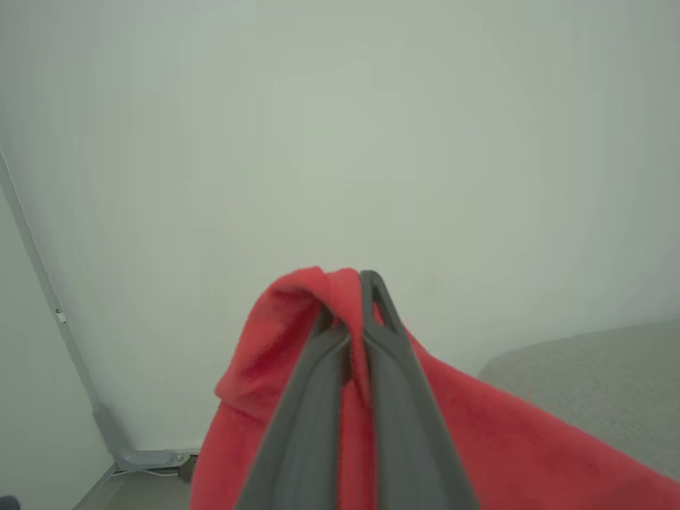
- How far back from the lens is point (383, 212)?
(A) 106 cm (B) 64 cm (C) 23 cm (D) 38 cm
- (B)
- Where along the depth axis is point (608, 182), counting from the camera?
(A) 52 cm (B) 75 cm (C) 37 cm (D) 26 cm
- (A)
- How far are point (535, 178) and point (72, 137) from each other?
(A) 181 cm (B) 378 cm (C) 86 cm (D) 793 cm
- (C)
